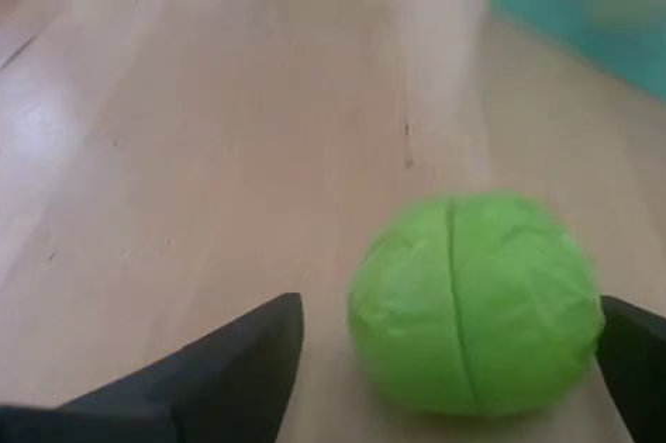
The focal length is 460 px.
[request] Width of the green toy cabbage please. (Unit: m)
[reply] 0.053 meters
